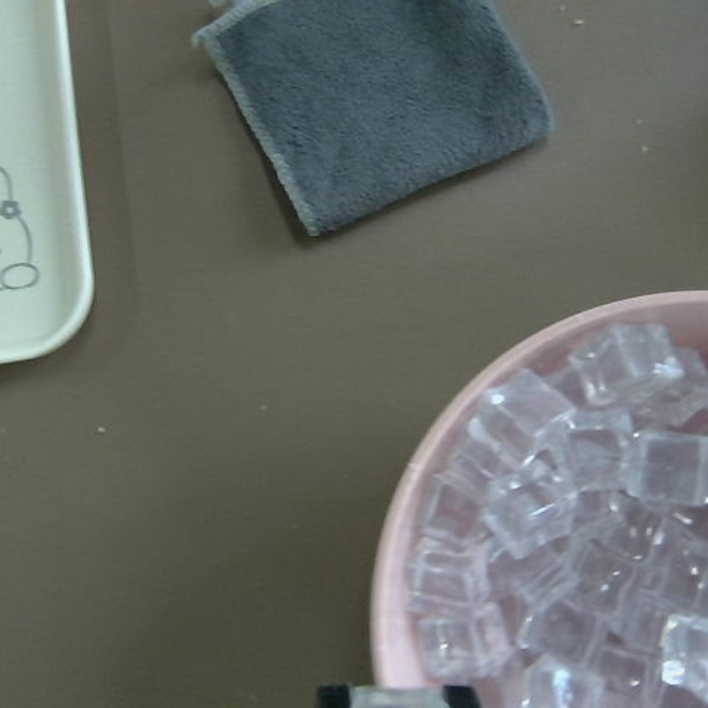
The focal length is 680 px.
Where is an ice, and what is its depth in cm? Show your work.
Pixel: (626, 362)
Endpoints: (583, 382), (670, 342)
Apparent span = √((670 − 583)² + (382 − 342)²) = 96 px
Actual span ≈ 3.3 cm
Depth = focal length × actual span ÷ apparent span = 680 × 3.3 ÷ 96 = 23.4 cm
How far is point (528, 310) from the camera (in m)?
0.334
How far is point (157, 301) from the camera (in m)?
0.350
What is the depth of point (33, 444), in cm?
34.8
